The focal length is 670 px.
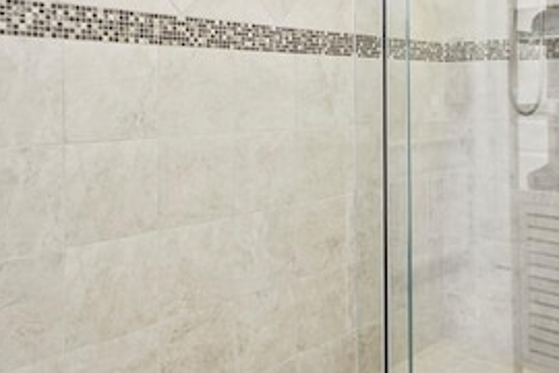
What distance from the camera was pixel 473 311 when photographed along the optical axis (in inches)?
51.4

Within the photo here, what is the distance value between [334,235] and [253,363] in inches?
19.7

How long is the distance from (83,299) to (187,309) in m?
0.32

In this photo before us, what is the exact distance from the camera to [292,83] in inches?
85.8

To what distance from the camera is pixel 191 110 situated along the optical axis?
1912 mm

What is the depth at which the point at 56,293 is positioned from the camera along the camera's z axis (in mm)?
1706

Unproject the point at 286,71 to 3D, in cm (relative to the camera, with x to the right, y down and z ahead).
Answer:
(3, -38, 215)

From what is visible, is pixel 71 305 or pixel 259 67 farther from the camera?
pixel 259 67

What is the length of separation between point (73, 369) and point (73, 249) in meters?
0.29

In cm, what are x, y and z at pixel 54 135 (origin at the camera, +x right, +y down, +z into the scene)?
(-52, -13, 165)

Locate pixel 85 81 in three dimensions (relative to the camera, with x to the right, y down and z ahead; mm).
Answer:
(-469, -262, 1680)

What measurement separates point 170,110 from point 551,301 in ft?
3.59

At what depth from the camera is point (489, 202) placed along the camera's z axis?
4.40 feet

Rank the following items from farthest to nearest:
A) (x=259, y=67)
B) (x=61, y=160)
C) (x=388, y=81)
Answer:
(x=259, y=67) > (x=61, y=160) > (x=388, y=81)

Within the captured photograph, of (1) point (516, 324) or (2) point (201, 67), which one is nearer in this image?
(1) point (516, 324)

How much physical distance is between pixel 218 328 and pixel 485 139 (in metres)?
1.09

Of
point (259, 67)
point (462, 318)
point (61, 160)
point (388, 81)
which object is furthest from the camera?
point (259, 67)

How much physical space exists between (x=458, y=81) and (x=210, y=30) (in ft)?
3.08

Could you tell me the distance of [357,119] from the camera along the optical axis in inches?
43.3

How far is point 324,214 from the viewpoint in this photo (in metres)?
2.34

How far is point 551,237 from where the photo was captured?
1.56 m

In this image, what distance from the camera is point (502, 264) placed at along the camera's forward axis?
141cm

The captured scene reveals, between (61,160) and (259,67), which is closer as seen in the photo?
(61,160)
